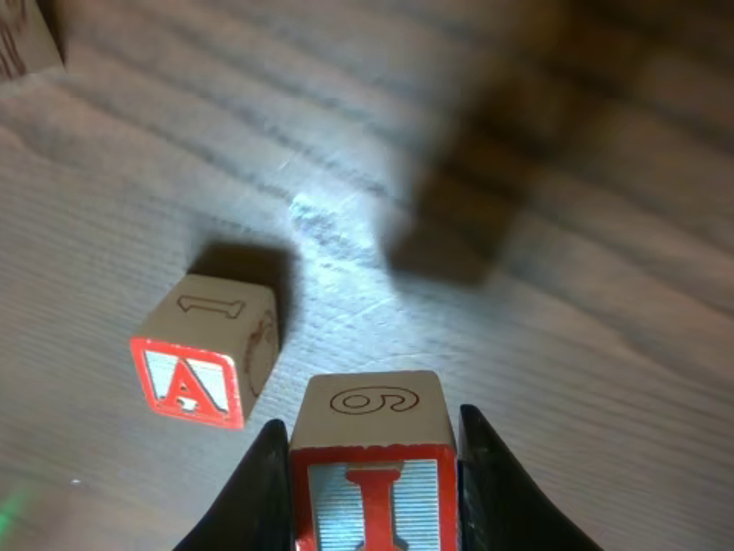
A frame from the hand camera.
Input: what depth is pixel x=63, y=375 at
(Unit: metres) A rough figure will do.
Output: 0.19 meters
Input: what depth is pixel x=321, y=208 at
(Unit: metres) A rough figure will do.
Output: 0.13 meters
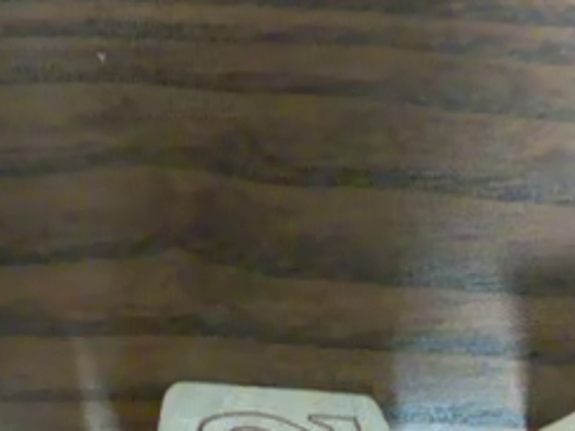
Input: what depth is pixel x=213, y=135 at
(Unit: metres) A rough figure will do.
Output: 0.10 meters
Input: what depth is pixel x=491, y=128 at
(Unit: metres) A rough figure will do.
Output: 0.10 meters
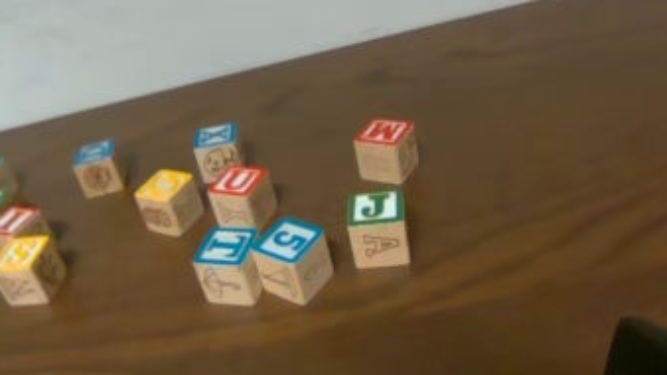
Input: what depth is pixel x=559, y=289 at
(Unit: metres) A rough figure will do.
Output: 0.33 meters
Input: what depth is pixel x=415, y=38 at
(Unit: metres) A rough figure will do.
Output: 0.60 meters
